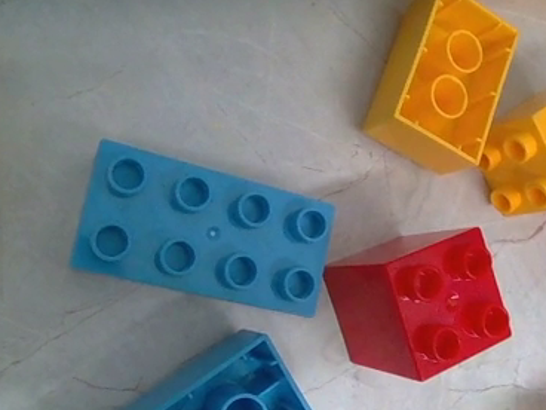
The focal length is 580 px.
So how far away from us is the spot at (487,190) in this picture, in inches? Around 8.0 in.
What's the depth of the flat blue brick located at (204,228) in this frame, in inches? The flat blue brick located at (204,228) sits about 5.8 in away.
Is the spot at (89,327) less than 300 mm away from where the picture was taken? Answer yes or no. yes
